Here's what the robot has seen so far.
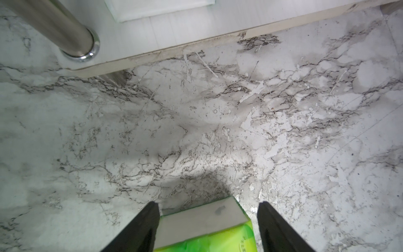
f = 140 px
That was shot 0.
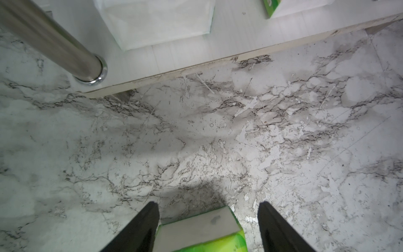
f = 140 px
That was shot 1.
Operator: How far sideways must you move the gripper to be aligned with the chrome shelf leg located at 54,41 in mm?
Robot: 96 to the left
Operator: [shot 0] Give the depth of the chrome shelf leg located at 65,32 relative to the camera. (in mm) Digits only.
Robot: 96
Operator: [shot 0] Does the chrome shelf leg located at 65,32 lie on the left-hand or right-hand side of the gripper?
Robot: left
